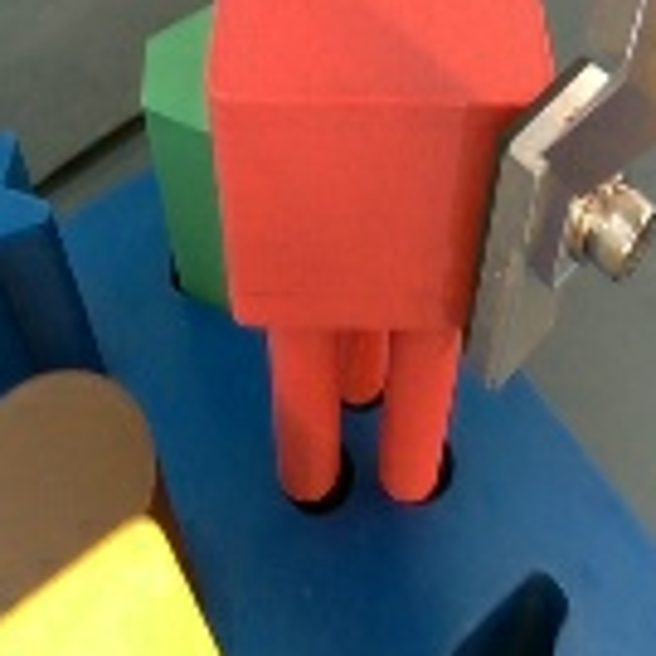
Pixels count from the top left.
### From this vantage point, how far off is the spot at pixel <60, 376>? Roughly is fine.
154 mm

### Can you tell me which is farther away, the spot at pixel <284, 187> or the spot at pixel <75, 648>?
The spot at pixel <284, 187>

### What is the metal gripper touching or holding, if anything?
A red block with peg-like legs.

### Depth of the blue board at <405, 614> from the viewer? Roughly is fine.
179 mm

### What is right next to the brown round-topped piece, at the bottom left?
A bright yellow piece is right next to the brown one, in front of it.

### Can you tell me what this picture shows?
A close-up of a metal gripper at a red block whose round legs line up with holes in a blue board, with green, blue, brown and yellow pieces around it.

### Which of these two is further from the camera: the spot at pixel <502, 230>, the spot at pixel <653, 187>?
The spot at pixel <653, 187>

